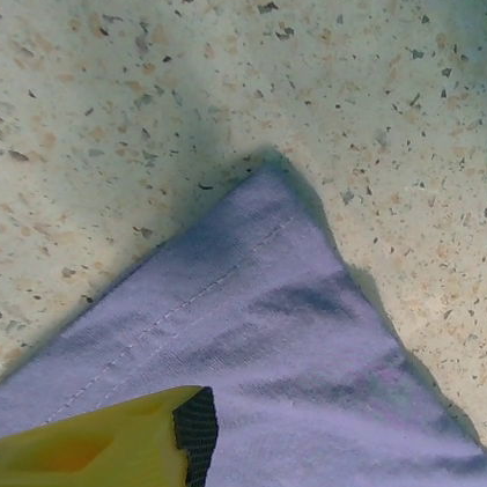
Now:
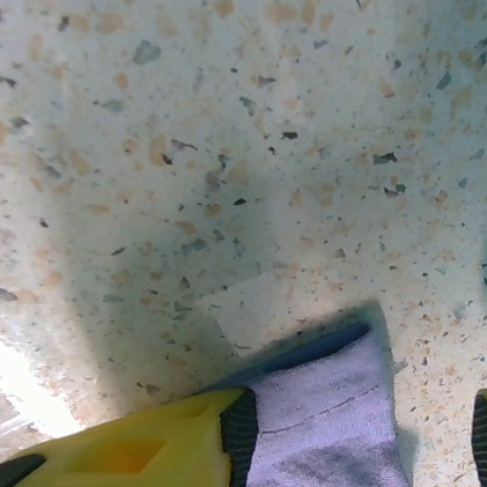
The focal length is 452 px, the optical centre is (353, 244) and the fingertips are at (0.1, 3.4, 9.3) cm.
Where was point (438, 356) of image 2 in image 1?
[380, 185]
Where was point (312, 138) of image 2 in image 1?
out of view
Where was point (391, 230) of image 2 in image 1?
[294, 69]
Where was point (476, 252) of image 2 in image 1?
[375, 81]
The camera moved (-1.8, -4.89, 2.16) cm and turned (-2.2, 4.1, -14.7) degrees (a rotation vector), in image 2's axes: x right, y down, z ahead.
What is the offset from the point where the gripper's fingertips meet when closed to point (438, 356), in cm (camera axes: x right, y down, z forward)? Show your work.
Match in image 1: (380, 185)
Lens distortion: small
With the camera's turn undone = (380, 185) rotated by (2.2, -4.1, 14.7) degrees = (364, 172)
Disparity in y = 172 - 356 = -184 px
Pixels from centre = 172 - 244 = -72 px
Depth = (focal length × move down - pixels from centre × move ahead) / disparity = (452 × (-4.89) - (-72) × 2.16) / (-184) = (-2210.28 - (-155.52)) / (-184) = -2054.76 / (-184) = 11.2 cm
Right of the camera = (x - centre x) × depth / focal length = (438 - 353) × 11.2 / 452 = 2.1 cm
Down from the camera = (y - centre y) × depth / focal length = (356 - 244) × 11.2 / 452 = 2.8 cm
From the fingertips = (right, down, depth) - fingertips = (2.1, 2.8, 11.2) - (0.1, 3.4, 9.3) = (2.0, -0.6, 1.9) cm
Between the fingers? no
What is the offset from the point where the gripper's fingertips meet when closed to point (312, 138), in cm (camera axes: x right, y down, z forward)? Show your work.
Match in image 1: out of view, so can't triangulate
Depth ≈ 7.4 cm
Right of the camera = (x - centre x) × depth / focal length = (312 - 353) × 7.4 / 452 = -0.7 cm
Down from the camera = (y - centre y) × depth / focal length = (138 - 244) × 7.4 / 452 = -1.7 cm
From the fingertips = (right, down, depth) - fingertips = (-0.7, -1.7, 7.4) - (0.1, 3.4, 9.3) = (-0.8, -5.1, -1.9) cm
Between the fingers? no
